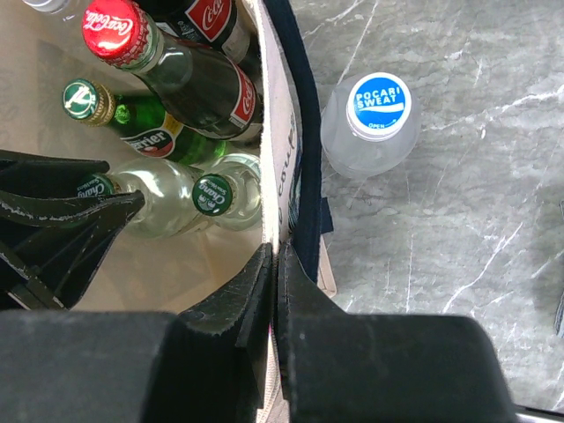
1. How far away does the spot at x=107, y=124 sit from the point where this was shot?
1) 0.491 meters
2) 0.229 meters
2) 0.229 meters
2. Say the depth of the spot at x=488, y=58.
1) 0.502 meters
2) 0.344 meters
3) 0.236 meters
2) 0.344 meters
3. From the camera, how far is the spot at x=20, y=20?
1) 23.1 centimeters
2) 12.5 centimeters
1) 23.1 centimeters
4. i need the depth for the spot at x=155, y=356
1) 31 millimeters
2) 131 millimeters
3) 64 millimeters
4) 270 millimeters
1) 31 millimeters
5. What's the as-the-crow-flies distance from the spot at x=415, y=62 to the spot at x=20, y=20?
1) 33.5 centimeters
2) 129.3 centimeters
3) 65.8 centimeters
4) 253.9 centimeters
1) 33.5 centimeters
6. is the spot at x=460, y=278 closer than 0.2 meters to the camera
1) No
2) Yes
1) No
